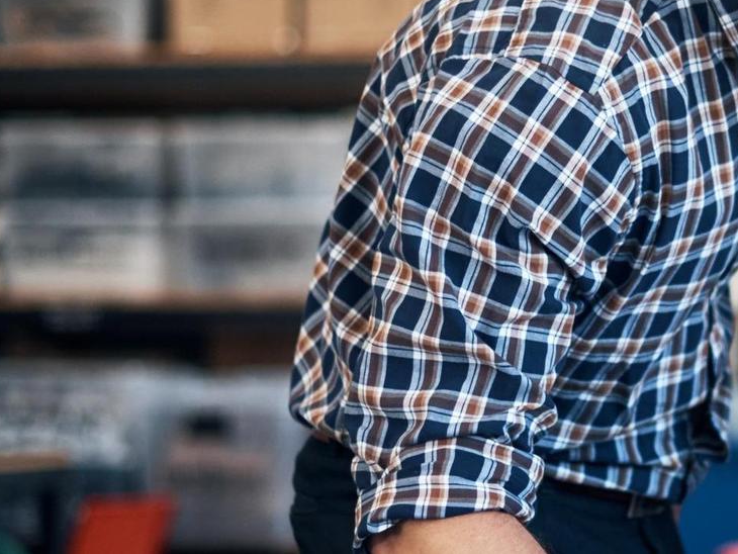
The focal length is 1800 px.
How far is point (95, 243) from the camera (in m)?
3.676
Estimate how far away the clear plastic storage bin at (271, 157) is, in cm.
366.8
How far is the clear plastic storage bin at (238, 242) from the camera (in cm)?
366.2
